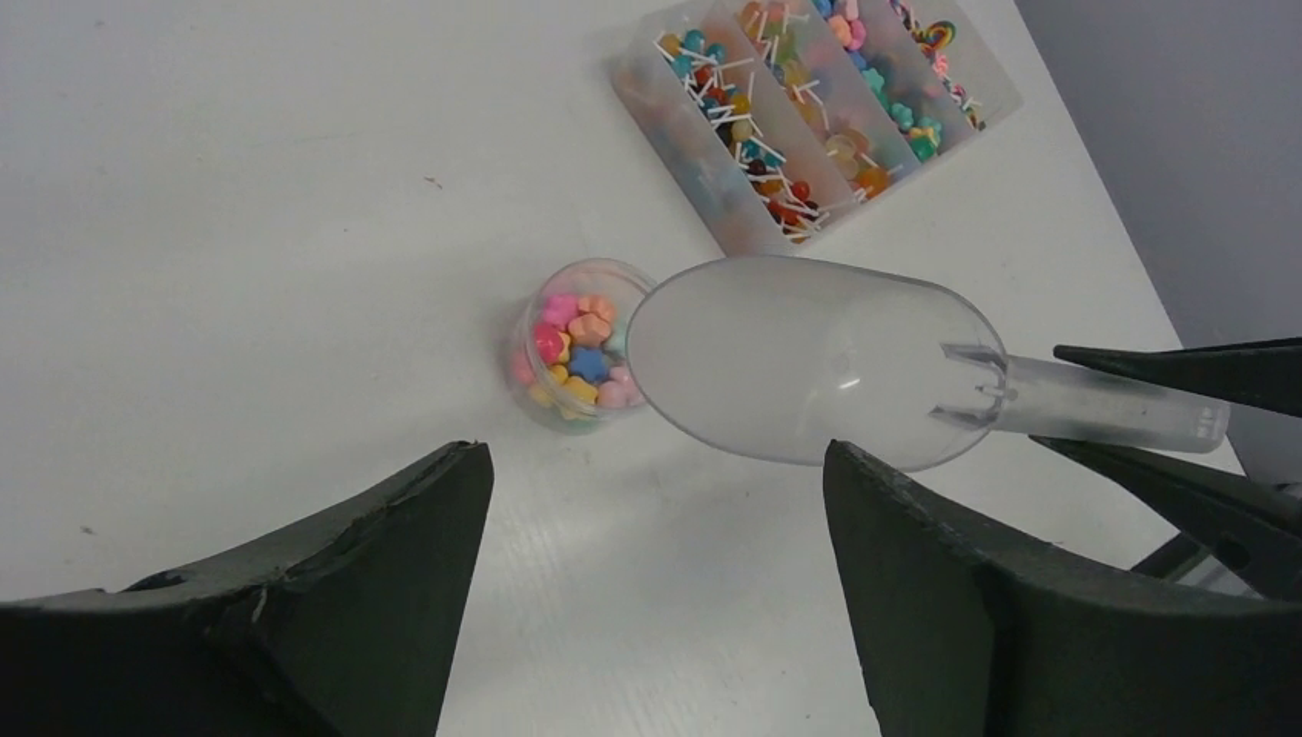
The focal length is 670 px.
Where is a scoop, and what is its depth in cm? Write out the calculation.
Pixel: (797, 353)
Edge pixels: (913, 470), (941, 287)
Span in the image = sqrt((941 - 913)^2 + (470 - 287)^2) = 185 px
True span: about 5.6 cm
Depth = focal length * true span / span in the image = 670 * 5.6 / 185 = 20.3 cm
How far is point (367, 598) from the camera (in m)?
0.09
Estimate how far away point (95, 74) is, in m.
0.33
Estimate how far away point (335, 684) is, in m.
0.08
